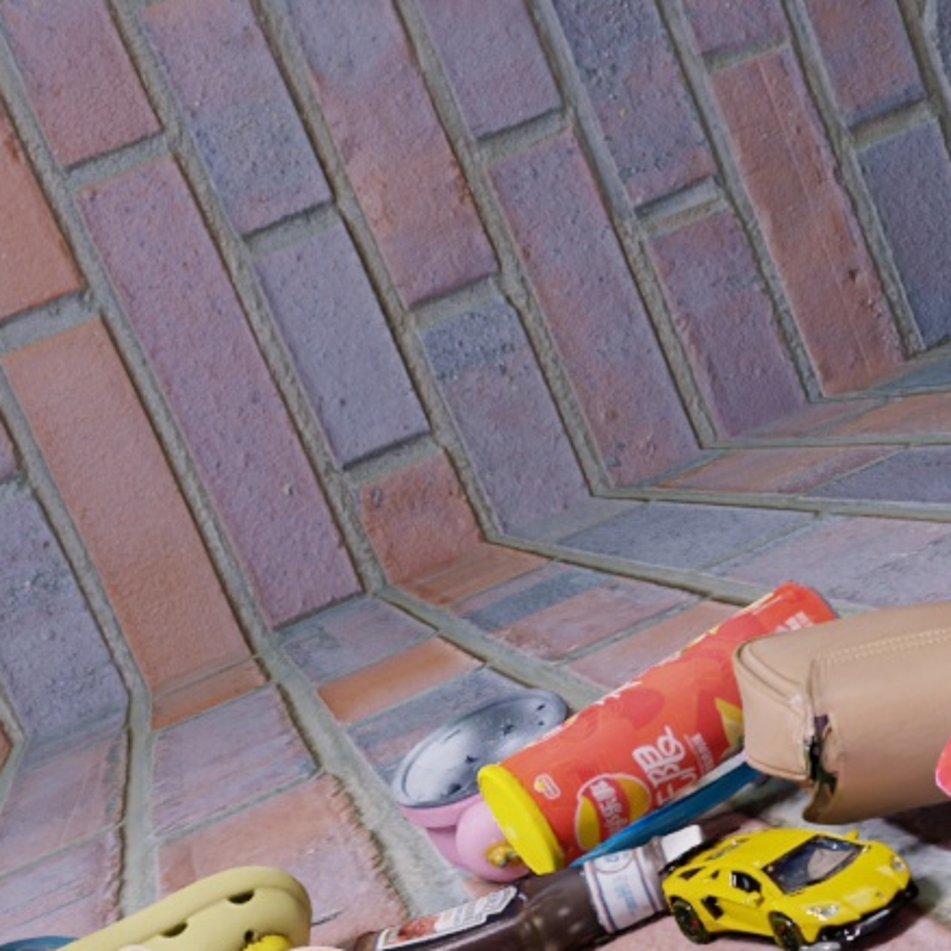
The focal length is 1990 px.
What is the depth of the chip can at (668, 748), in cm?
110.5
